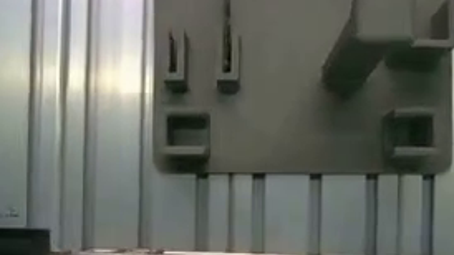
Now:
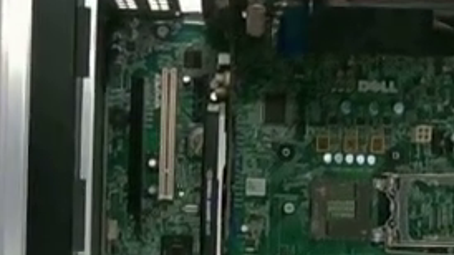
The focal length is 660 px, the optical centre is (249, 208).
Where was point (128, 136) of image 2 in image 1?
out of view
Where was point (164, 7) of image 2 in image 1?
out of view
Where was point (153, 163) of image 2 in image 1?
out of view
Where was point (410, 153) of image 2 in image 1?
out of view
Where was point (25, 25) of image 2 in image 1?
out of view
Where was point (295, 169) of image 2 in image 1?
out of view
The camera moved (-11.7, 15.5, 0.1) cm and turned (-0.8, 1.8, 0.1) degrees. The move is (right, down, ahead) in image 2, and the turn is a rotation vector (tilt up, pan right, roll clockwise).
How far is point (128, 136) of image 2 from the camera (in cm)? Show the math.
Match in image 1: out of view, so can't triangulate
Estimated depth ~ 43.8 cm
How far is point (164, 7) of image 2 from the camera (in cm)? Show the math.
Match in image 1: out of view, so can't triangulate
Estimated depth ~ 42.3 cm
